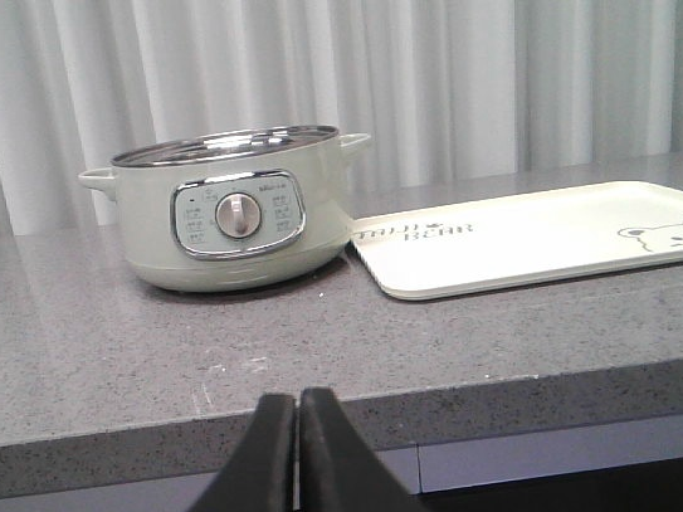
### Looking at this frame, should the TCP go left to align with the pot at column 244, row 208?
yes

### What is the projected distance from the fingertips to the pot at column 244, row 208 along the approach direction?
42.1 cm

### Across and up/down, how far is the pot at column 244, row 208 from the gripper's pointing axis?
3.4 cm left and 7.1 cm down

